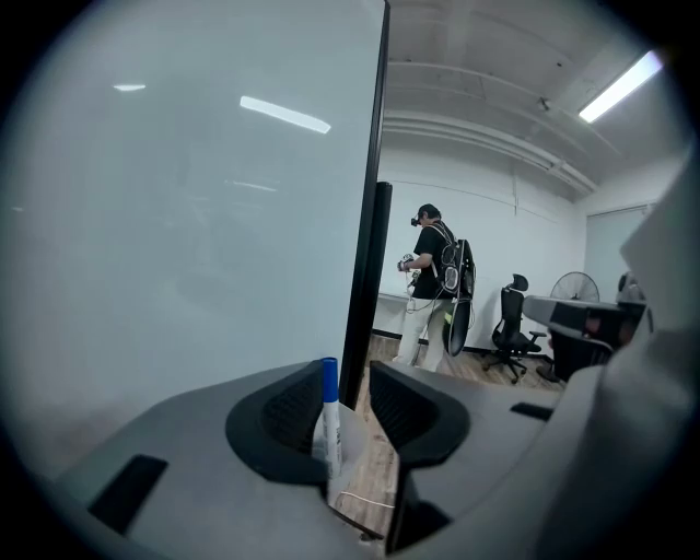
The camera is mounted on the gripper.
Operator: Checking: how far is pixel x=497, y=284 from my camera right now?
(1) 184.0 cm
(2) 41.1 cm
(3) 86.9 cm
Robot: 1
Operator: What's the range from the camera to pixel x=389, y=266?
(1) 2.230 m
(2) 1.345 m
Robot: 1
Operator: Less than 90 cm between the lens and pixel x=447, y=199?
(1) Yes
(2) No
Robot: 2
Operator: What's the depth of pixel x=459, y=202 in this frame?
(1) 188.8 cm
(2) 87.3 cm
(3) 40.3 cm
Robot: 1
